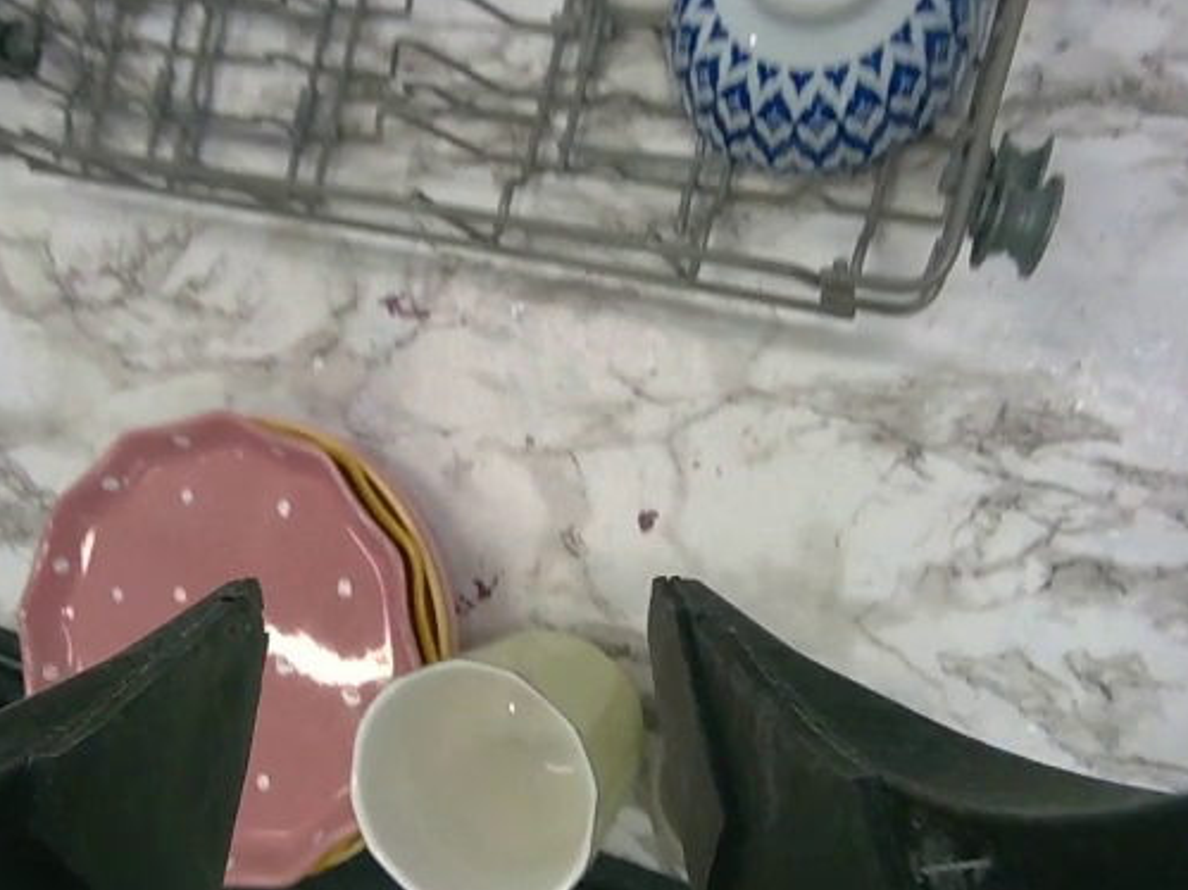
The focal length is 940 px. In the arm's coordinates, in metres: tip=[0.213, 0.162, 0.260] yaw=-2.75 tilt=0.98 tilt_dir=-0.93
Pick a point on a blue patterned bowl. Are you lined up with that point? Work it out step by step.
Blue patterned bowl: pixel (820, 13)
Going straight down, the gripper lands at: (704, 561)
Offset right in the picture ≈ 0.055 m
Offset up in the picture ≈ 0.180 m
Picture right, in the arm's axes = (cos(yaw), sin(yaw)) = (cos(-2.75), sin(-2.75)) = (-0.924, -0.382)
Picture up, in the arm's axes = (-sin(yaw), cos(yaw)) = (0.382, -0.924)
Move = offset right × picture right + offset up × picture up = 0.055 × (-0.924, -0.382) + 0.180 × (0.382, -0.924) = (0.018, -0.187) m
New position = tip + move = (0.213, 0.162) + (0.018, -0.187) = (0.231, -0.025) m
Length of the move = √(0.018² + (-0.187)²) = 0.188 m
Lined up (within 0.02 m)? 0.188 ≥ 0.02, so no
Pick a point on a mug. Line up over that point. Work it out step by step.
Mug: pixel (498, 755)
Going straight down, the gripper lands at: (704, 561)
Offset right in the picture ≈ -0.070 m
Offset up in the picture ≈ -0.071 m
Picture right, in the arm's axes = (cos(yaw), sin(yaw)) = (cos(-2.75), sin(-2.75)) = (-0.924, -0.382)
Picture up, in the arm's axes = (-sin(yaw), cos(yaw)) = (0.382, -0.924)
Move = offset right × picture right + offset up × picture up = -0.070 × (-0.924, -0.382) + (-0.071) × (0.382, -0.924) = (0.038, 0.092) m
New position = tip + move = (0.213, 0.162) + (0.038, 0.092) = (0.251, 0.254) m
Length of the move = √(0.038² + 0.092²) = 0.100 m
Lined up already (within 0.02 m)? 0.100 ≥ 0.02, so no
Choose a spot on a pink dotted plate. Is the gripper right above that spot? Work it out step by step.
Pink dotted plate: pixel (196, 505)
Going straight down, the gripper lands at: (704, 561)
Offset right in the picture ≈ -0.210 m
Offset up in the picture ≈ 0.027 m
Picture right, in the arm's axes = (cos(yaw), sin(yaw)) = (cos(-2.75), sin(-2.75)) = (-0.924, -0.382)
Picture up, in the arm's axes = (-sin(yaw), cos(yaw)) = (0.382, -0.924)
Move = offset right × picture right + offset up × picture up = -0.210 × (-0.924, -0.382) + 0.027 × (0.382, -0.924) = (0.204, 0.055) m
New position = tip + move = (0.213, 0.162) + (0.204, 0.055) = (0.417, 0.217) m
Length of the move = √(0.204² + 0.055²) = 0.211 m
Lined up (within 0.02 m)? 0.211 ≥ 0.02, so no
